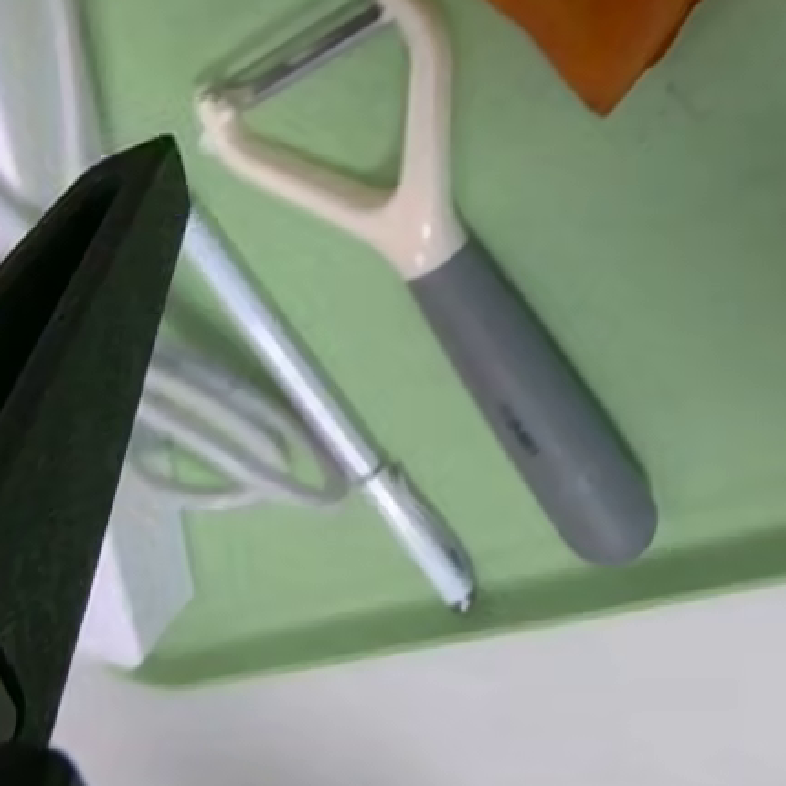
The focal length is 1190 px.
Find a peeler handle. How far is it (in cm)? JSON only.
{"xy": [538, 404], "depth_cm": 26.1}
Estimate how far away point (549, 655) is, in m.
0.33
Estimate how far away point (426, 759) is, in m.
0.38
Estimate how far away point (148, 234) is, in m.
0.11
